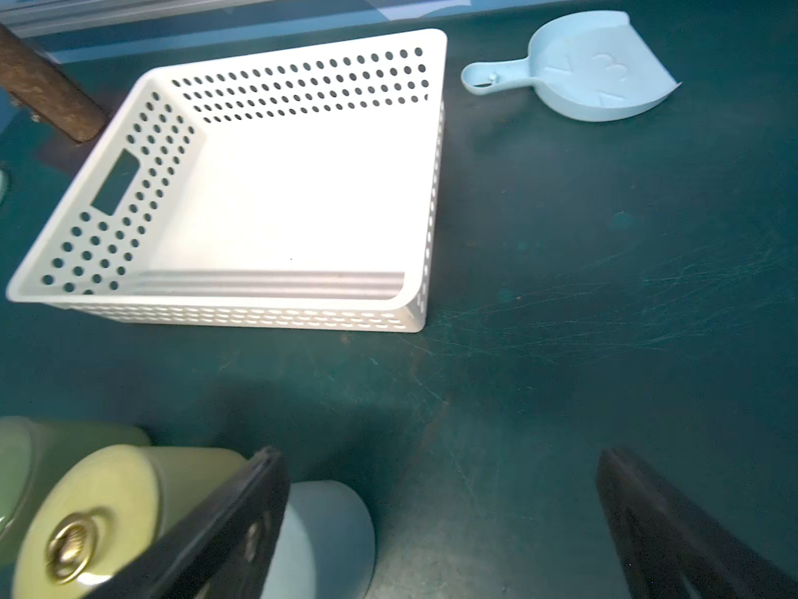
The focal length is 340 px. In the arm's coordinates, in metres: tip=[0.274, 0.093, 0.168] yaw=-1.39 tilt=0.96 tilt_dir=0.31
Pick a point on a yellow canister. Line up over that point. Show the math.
Yellow canister: at (121, 497)
Spot straight below the gripper: (482, 478)
Offset right in the image ~ -0.183 m
Offset up in the image ~ -0.010 m
Image right, in the arm's axes = (cos(yaw), sin(yaw)) = (cos(-1.39), sin(-1.39)) = (0.180, -0.984)
Image up, in the arm's axes = (-sin(yaw), cos(yaw)) = (0.984, 0.180)
Move = offset right * image right + offset up * image up = -0.183 * (0.180, -0.984) + (-0.010) * (0.984, 0.180) = (-0.043, 0.178) m
Goal = tip + move = (0.274, 0.093) + (-0.043, 0.178) = (0.231, 0.271) m
Length of the move = sqrt((-0.043)**2 + 0.178**2) = 0.183 m
Already lined up (within 0.02 m)? 0.183 >= 0.02, so no
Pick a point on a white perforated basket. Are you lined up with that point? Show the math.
White perforated basket: at (268, 221)
Spot straight below the gripper: (482, 478)
Offset right in the image ~ -0.216 m
Offset up in the image ~ 0.225 m
Image right, in the arm's axes = (cos(yaw), sin(yaw)) = (cos(-1.39), sin(-1.39)) = (0.180, -0.984)
Image up, in the arm's axes = (-sin(yaw), cos(yaw)) = (0.984, 0.180)
Move = offset right * image right + offset up * image up = -0.216 * (0.180, -0.984) + 0.225 * (0.984, 0.180) = (0.183, 0.253) m
Goal = tip + move = (0.274, 0.093) + (0.183, 0.253) = (0.457, 0.346) m
Length of the move = sqrt(0.183**2 + 0.253**2) = 0.312 m
Lined up (within 0.02 m)? 0.312 >= 0.02, so no
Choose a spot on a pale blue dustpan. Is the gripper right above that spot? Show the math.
Pale blue dustpan: at (597, 76)
Spot straight below the gripper: (482, 478)
Offset right in the image ~ 0.141 m
Offset up in the image ~ 0.352 m
Image right, in the arm's axes = (cos(yaw), sin(yaw)) = (cos(-1.39), sin(-1.39)) = (0.180, -0.984)
Image up, in the arm's axes = (-sin(yaw), cos(yaw)) = (0.984, 0.180)
Move = offset right * image right + offset up * image up = 0.141 * (0.180, -0.984) + 0.352 * (0.984, 0.180) = (0.372, -0.075) m
Goal = tip + move = (0.274, 0.093) + (0.372, -0.075) = (0.646, 0.018) m
Length of the move = sqrt(0.372**2 + (-0.075)**2) = 0.379 m
Lined up (within 0.02 m)? 0.379 >= 0.02, so no
